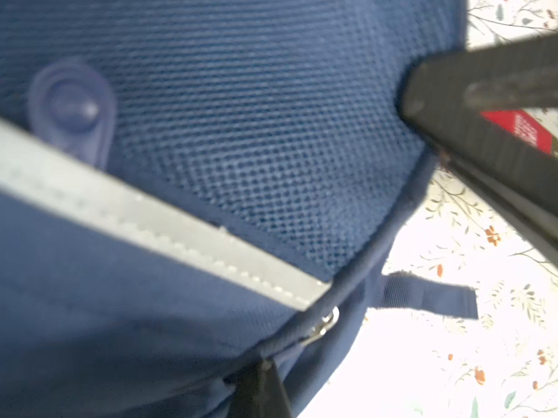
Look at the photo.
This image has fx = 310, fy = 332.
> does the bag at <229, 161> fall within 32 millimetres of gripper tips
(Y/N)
N
